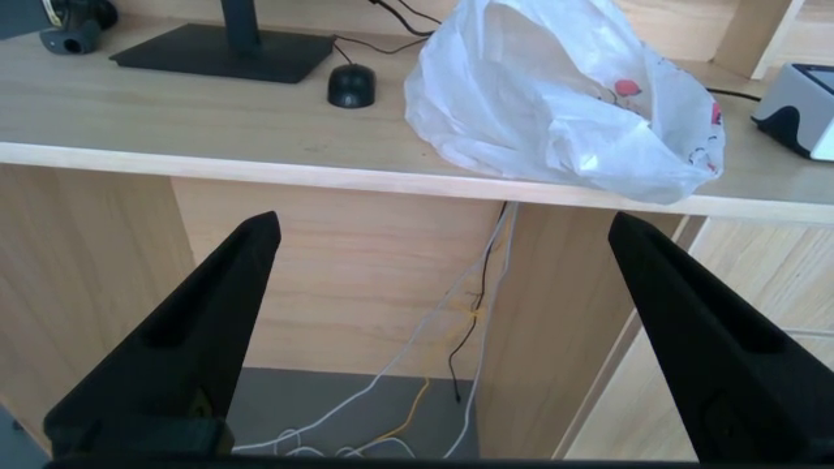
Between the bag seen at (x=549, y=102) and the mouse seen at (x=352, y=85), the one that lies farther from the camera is the mouse.
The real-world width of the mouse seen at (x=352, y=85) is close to 48 mm.
